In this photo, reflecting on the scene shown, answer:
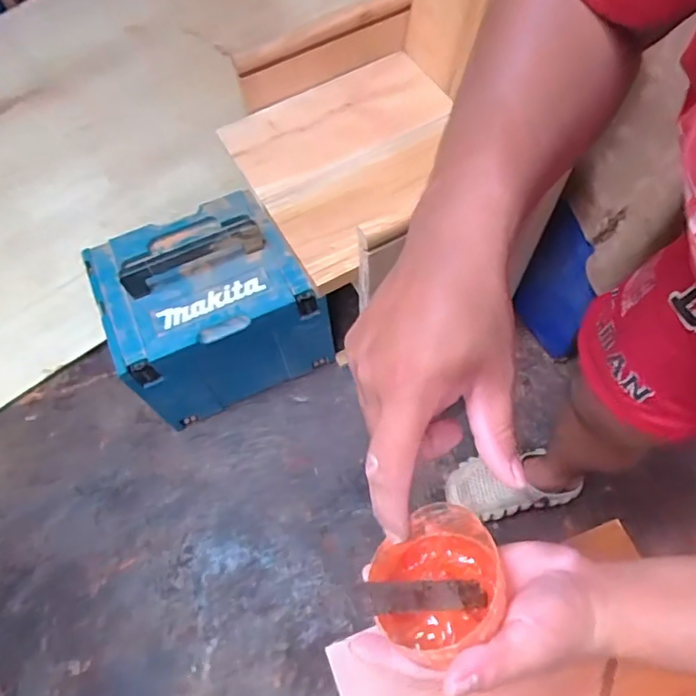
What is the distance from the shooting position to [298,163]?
945 millimetres

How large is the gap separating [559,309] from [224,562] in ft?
2.816

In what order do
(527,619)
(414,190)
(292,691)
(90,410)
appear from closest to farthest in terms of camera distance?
(527,619), (414,190), (292,691), (90,410)

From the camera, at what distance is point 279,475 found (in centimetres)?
117.1

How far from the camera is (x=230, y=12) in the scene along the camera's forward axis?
1108 mm

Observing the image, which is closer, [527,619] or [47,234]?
[527,619]

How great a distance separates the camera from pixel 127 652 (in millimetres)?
1018

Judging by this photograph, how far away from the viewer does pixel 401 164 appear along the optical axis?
92.6cm

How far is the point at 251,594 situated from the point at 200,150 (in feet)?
3.136

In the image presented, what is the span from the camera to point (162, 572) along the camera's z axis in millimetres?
1085

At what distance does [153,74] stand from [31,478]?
36.86 inches

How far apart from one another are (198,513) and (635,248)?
985 millimetres

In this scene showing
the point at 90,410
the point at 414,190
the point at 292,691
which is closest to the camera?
the point at 414,190

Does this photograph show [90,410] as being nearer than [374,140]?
No

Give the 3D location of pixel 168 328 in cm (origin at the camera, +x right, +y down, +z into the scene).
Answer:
(-32.6, -3.6, 97.5)

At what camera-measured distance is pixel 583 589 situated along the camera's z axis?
0.329 m

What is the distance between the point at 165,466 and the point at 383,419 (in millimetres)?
1080

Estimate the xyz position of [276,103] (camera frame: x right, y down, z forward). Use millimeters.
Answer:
(-135, -462, 1011)

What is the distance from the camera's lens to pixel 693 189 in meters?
0.318

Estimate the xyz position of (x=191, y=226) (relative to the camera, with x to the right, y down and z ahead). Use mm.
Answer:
(-315, -245, 1078)

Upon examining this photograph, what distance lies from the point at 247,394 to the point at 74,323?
17.45 inches

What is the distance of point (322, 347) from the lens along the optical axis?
1.215m

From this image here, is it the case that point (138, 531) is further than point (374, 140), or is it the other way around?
point (138, 531)
